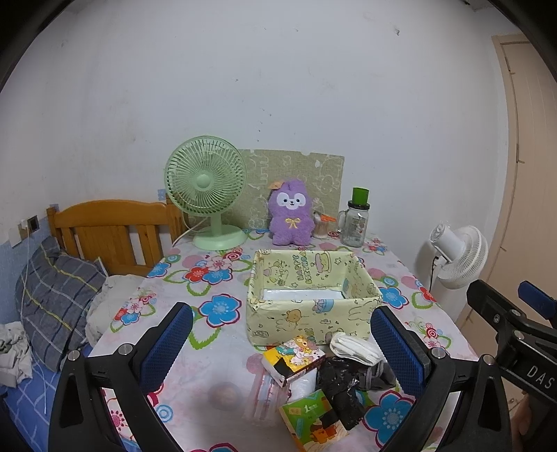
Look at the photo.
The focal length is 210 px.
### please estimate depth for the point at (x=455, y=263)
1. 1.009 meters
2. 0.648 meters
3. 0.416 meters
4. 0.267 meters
2. 0.648 meters

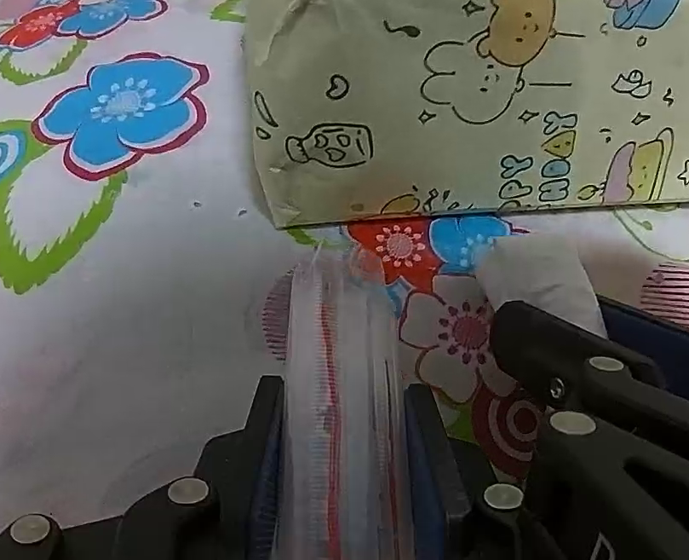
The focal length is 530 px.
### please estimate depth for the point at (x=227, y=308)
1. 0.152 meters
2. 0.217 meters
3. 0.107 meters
1. 0.152 meters

